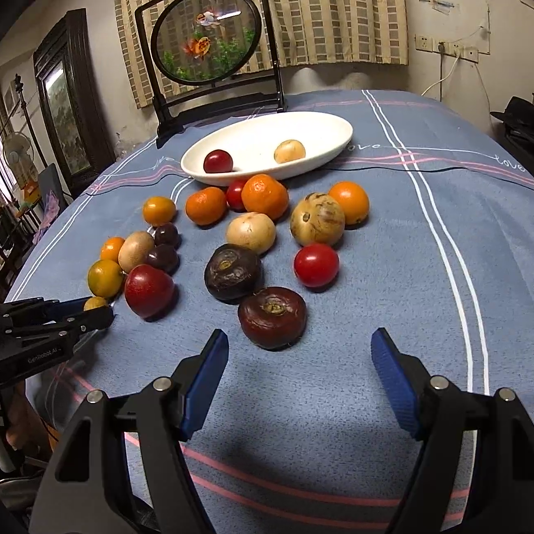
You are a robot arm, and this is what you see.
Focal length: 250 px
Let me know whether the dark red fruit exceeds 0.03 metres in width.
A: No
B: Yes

B: Yes

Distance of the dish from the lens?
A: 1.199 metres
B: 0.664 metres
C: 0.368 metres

C: 0.368 metres

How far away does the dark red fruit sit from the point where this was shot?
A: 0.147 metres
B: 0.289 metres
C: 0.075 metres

A: 0.147 metres

